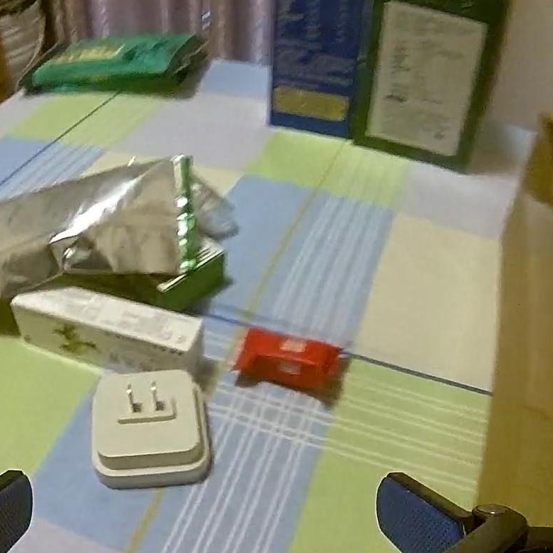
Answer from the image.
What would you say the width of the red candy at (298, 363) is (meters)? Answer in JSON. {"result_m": 0.030}
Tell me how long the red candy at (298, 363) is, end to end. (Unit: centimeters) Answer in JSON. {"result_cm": 6.2}
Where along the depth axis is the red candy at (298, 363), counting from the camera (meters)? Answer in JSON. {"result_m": 0.315}
